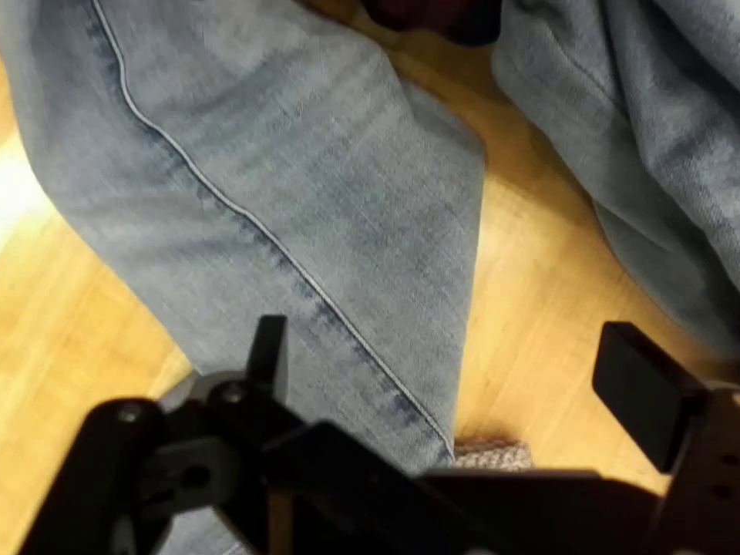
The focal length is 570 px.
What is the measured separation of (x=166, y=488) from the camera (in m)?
0.107

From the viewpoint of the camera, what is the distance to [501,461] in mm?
294

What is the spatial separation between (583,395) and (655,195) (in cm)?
11.2

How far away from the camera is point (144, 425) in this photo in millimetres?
99

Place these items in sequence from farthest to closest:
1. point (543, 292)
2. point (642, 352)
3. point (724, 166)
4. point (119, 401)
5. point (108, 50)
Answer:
point (543, 292) > point (108, 50) > point (724, 166) > point (642, 352) > point (119, 401)

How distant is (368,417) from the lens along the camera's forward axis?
10.58 inches

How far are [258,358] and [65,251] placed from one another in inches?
8.83

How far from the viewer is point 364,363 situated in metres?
0.273

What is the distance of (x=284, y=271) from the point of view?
0.941ft

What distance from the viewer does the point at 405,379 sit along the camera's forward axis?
10.61 inches

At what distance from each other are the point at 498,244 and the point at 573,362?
0.249 feet

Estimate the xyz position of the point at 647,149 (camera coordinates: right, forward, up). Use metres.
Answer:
(0.113, 0.238, 0.052)

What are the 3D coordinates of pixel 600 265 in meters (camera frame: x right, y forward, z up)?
(0.125, 0.315, 0.007)

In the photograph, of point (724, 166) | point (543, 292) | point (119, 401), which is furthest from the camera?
point (543, 292)

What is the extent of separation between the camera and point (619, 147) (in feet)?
0.835

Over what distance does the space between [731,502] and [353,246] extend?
221mm

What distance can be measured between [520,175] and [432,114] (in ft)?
0.194

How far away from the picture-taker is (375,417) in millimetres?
268

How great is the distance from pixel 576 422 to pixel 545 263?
8.8cm

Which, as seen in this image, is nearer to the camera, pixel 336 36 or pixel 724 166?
pixel 724 166

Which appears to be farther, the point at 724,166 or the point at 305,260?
the point at 305,260

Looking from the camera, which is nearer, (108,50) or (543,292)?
(108,50)

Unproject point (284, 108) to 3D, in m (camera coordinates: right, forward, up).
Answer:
(-0.043, 0.285, 0.086)
